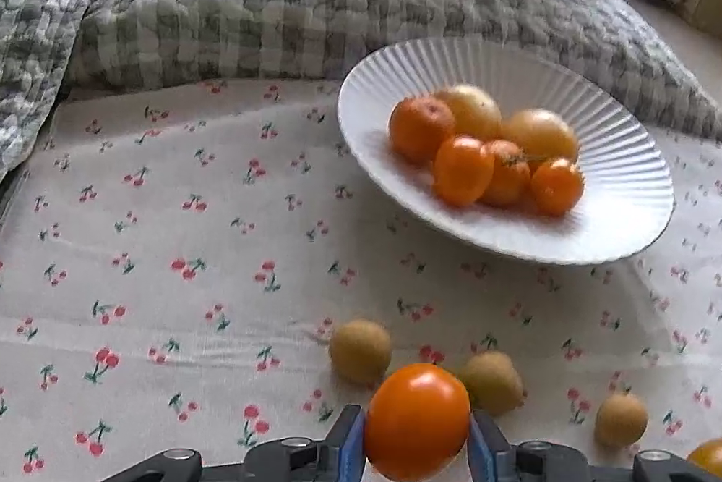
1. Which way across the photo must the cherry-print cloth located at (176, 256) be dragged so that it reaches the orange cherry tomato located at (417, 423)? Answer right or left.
right
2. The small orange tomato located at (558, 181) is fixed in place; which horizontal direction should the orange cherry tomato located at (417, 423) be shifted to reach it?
right
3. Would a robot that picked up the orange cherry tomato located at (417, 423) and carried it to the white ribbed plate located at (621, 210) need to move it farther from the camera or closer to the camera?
farther
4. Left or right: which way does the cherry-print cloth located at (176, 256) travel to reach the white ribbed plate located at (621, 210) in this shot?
right
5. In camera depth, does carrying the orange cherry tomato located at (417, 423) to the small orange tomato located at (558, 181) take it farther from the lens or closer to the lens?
farther
